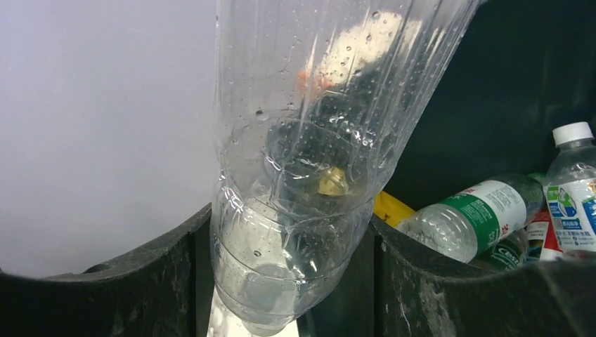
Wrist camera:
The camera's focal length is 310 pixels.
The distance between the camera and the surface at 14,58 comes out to 490 mm.
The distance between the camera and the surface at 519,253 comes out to 341 mm.
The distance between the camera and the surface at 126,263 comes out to 78 mm.
